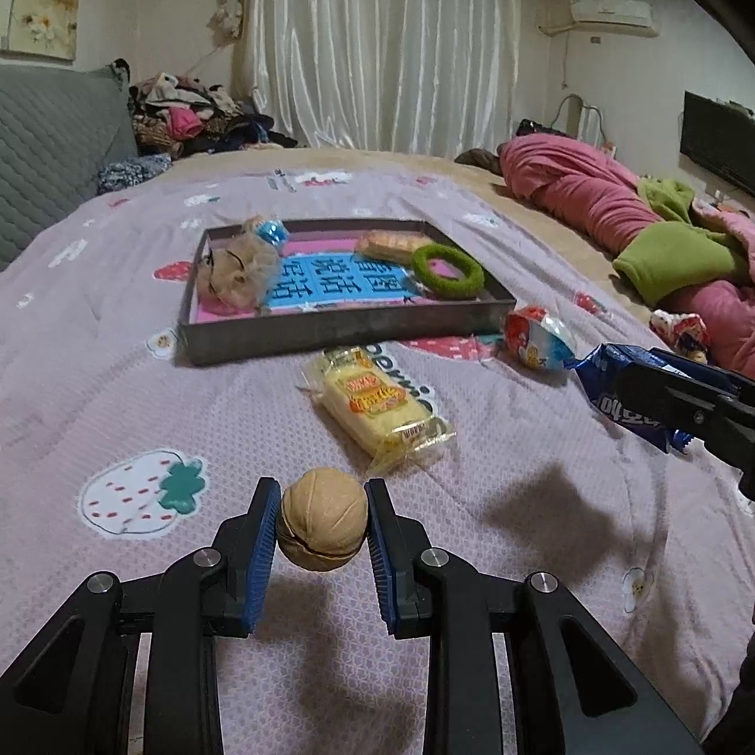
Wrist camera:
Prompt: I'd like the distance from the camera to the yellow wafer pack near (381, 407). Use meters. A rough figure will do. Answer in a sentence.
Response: The yellow wafer pack near (381, 407) has a depth from the camera of 0.20 m.

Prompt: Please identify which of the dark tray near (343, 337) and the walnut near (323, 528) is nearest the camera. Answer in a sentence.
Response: Of the dark tray near (343, 337) and the walnut near (323, 528), the shallower in depth is the walnut.

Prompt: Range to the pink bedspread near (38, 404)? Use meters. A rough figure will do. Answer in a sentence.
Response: Looking through the camera, the pink bedspread near (38, 404) is about 0.22 m away.

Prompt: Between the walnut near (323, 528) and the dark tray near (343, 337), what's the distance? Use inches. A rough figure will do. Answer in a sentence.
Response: Measured in 3D, the distance from the walnut near (323, 528) to the dark tray near (343, 337) is 8 in.

